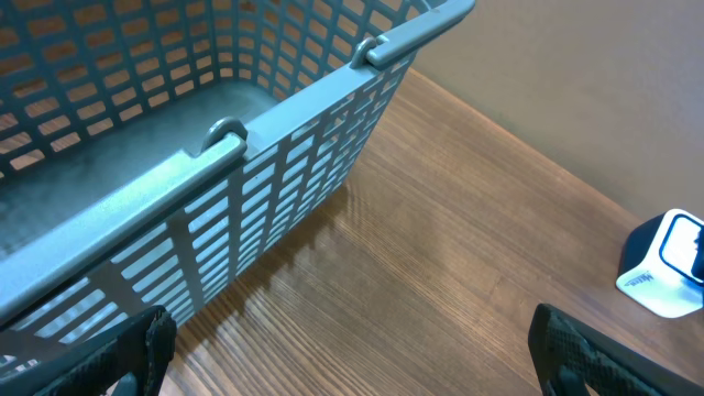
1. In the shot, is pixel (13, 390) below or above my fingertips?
In the shot, pixel (13, 390) is below the fingertips.
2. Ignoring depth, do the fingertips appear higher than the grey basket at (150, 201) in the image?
No.
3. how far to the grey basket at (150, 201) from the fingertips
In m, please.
From the end effector fingertips to the grey basket at (150, 201) it is 0.077 m.
